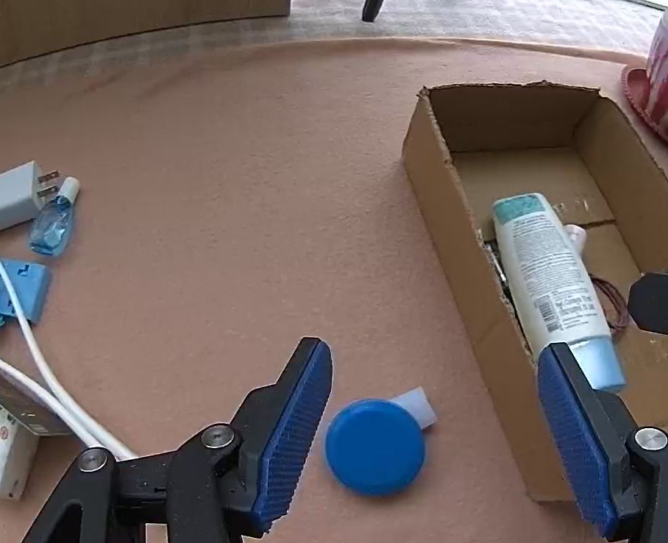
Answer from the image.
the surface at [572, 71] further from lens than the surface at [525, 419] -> Yes.
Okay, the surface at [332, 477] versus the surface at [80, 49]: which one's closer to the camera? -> The surface at [332, 477].
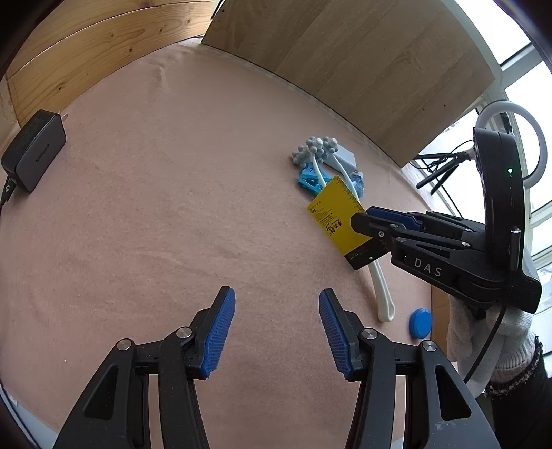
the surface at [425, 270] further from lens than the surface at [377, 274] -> No.
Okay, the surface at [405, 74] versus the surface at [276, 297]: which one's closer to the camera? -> The surface at [276, 297].
